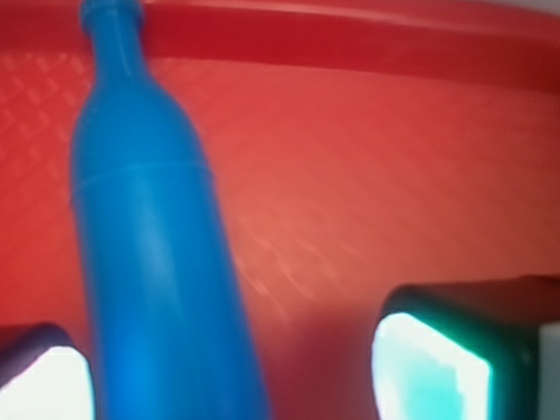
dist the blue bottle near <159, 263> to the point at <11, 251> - 55 mm
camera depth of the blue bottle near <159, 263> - 79 mm
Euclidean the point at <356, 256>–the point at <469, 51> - 71 mm
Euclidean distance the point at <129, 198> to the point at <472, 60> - 108 mm
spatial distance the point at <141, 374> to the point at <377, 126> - 92 mm
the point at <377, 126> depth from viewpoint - 119 mm
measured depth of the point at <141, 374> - 74 mm
